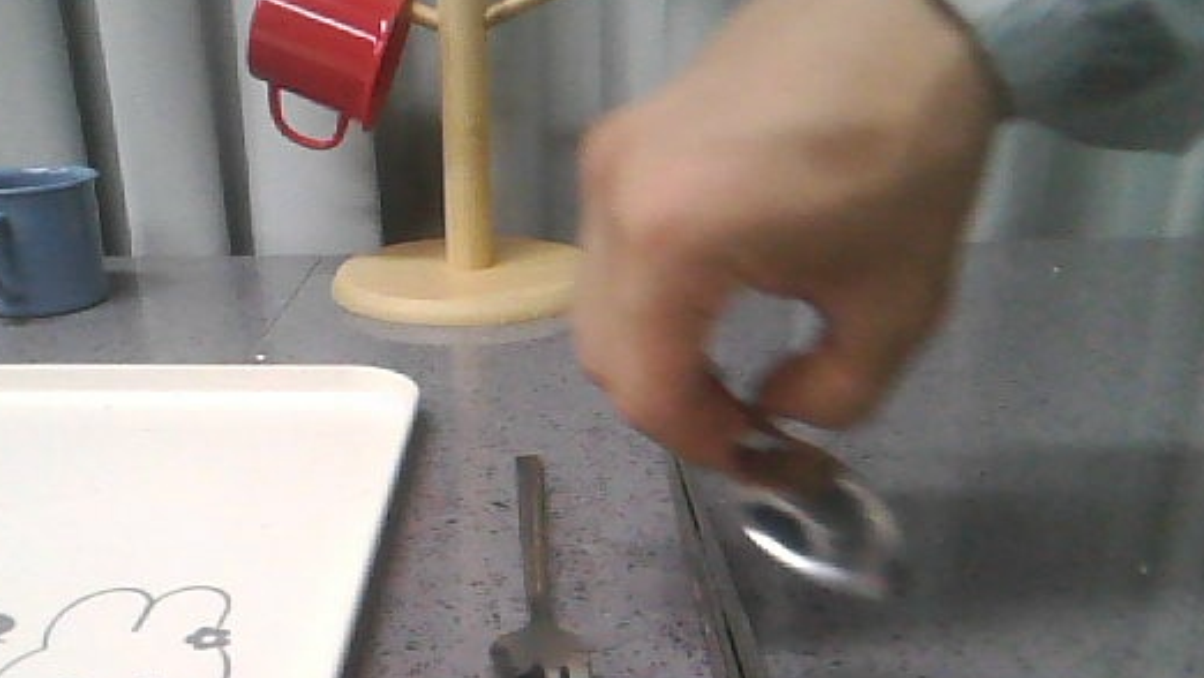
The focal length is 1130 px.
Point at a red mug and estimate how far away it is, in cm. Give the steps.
Pixel: (330, 24)
Opposite edges: (249, 30), (392, 77)
Size in the image = √((392 - 249)² + (77 - 30)²) = 151 px
Physical size ≈ 7.3 cm
Distance from the camera = focal length · physical size / size in the image = 1130 · 7.3 / 151 = 54.6 cm
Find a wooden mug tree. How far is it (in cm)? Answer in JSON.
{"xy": [469, 277], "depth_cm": 60.8}
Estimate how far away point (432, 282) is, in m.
0.601
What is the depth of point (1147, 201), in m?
0.687
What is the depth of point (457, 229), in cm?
61.7
